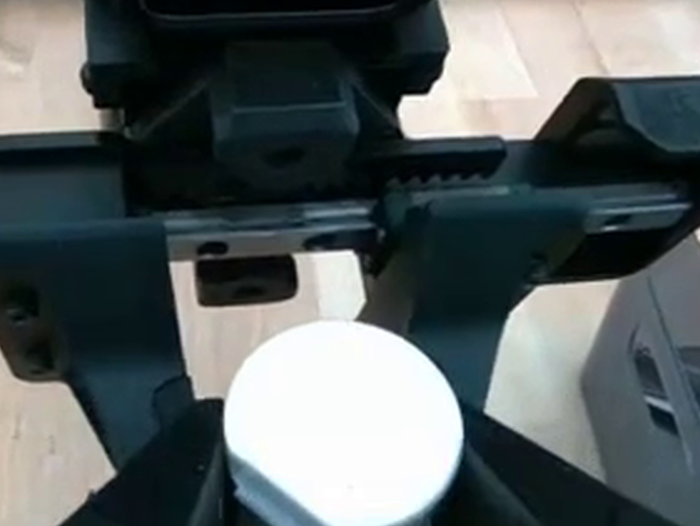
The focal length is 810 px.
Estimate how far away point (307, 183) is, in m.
0.14
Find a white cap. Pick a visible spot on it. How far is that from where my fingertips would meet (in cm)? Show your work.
Where the fingertips would meet: at (327, 431), depth: about 10.9 cm
White cap: at (340, 415), depth: about 8.9 cm
Forward = object depth - fingertip depth = 8.9 - 10.9 = -2.0 cm
Right of the fingertips: about -0.1 cm
Down from the fingertips: about -0.5 cm
Distance = sqrt(forward^2 + right^2 + down^2) = sqrt((-2.0)^2 + (-0.1)^2 + (-0.5)^2) = 2.1 cm
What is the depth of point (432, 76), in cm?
14.1
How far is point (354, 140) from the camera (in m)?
0.13
